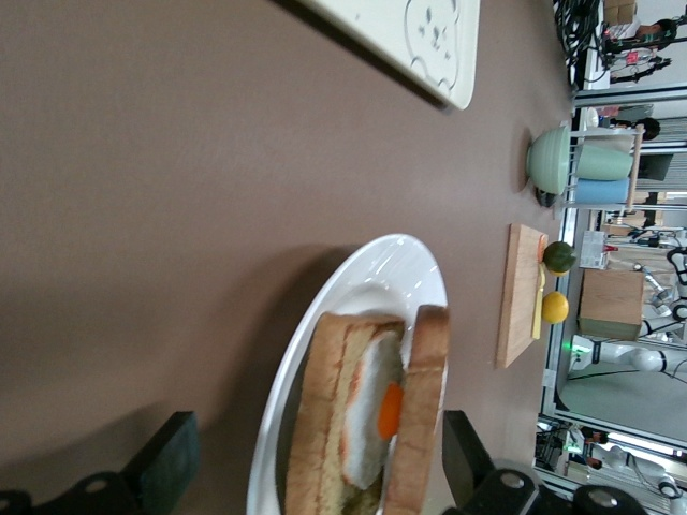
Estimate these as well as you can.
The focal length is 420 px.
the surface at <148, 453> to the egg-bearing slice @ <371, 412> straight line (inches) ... 5
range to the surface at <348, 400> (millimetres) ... 204
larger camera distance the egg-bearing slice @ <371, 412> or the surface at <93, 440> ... egg-bearing slice @ <371, 412>
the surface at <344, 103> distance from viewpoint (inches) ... 10
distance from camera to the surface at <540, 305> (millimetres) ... 896
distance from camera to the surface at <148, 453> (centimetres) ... 12
